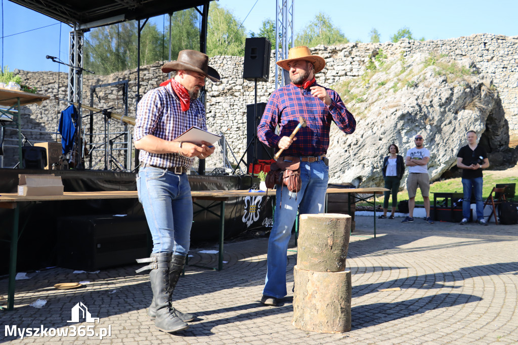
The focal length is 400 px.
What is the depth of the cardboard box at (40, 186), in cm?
330.5
